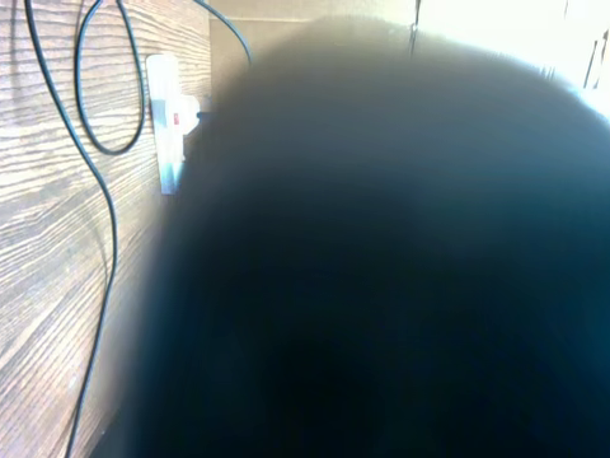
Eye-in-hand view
depth of point (174, 168)
Give it in mm.

~649 mm

please estimate depth for point (118, 364)
Give it in mm.

~518 mm

From this vantage point, how far off is point (128, 117), in mm?

~518 mm

From the camera, how far is point (67, 73), in mm?

~389 mm

I'm trying to figure out if point (66, 372) or point (558, 19) is closer to the camera. Which?

point (66, 372)

